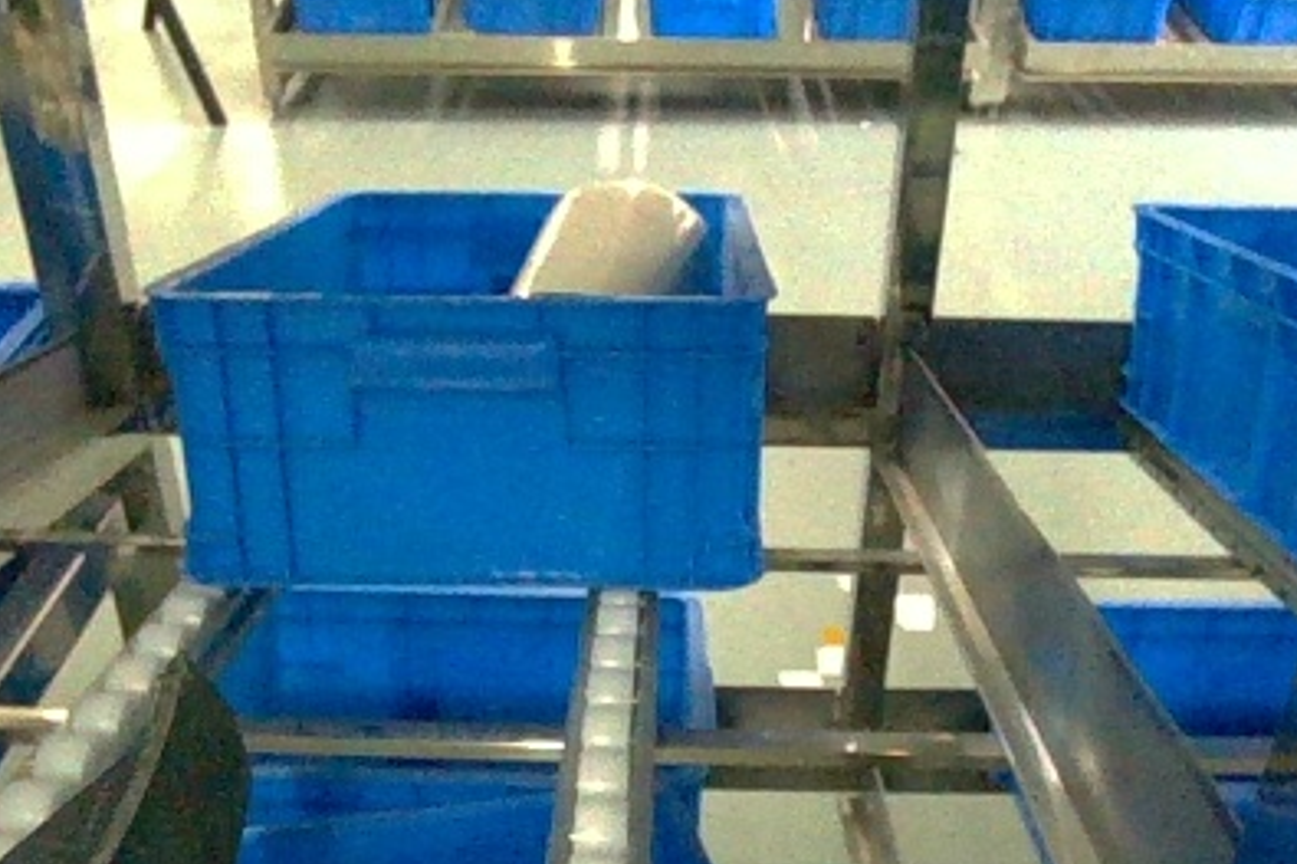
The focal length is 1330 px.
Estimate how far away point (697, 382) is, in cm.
68.0
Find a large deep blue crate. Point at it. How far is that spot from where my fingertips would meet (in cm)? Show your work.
Where the fingertips would meet: at (809, 745), depth ≈ 10.0 cm
Large deep blue crate: at (392, 422), depth ≈ 67.9 cm
Forward = object depth - fingertip depth = 67.9 - 10.0 = 57.9 cm
Right of the fingertips ≈ -16.3 cm
Down from the fingertips ≈ -3.4 cm
Distance = √(forward² + right² + down²) = √(57.9² + (-16.3)² + (-3.4)²) = 60.2 cm
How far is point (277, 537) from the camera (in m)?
0.700
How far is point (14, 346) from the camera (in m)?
1.057
